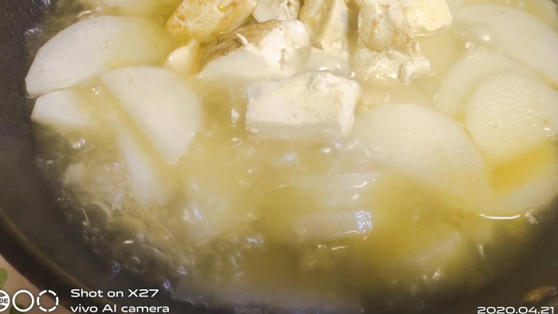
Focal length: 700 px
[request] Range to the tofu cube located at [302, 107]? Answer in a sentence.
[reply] The tofu cube located at [302, 107] is at a depth of 0.292m.
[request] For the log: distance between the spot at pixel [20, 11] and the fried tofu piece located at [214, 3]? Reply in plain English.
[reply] Straight-line distance, the spot at pixel [20, 11] to the fried tofu piece located at [214, 3]: 0.092m.
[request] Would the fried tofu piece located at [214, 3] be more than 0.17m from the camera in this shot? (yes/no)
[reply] Yes
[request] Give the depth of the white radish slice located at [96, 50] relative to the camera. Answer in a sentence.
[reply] The image puts the white radish slice located at [96, 50] at a depth of 0.315m.
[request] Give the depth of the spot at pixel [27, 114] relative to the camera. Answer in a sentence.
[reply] The depth at the spot at pixel [27, 114] is 0.309m.
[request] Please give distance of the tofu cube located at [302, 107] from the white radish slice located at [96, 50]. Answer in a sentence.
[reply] distance from the tofu cube located at [302, 107] to the white radish slice located at [96, 50] is roughly 0.099m
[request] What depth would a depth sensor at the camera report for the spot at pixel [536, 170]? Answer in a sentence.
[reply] The z-distance from the camera to the spot at pixel [536, 170] is 0.294m.
